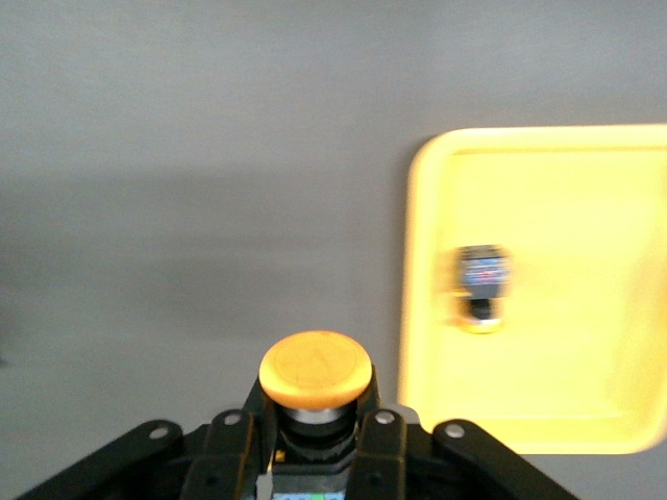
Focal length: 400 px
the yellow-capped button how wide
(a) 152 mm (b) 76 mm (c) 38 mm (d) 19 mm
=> c
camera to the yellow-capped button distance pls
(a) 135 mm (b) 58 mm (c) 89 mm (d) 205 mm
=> a
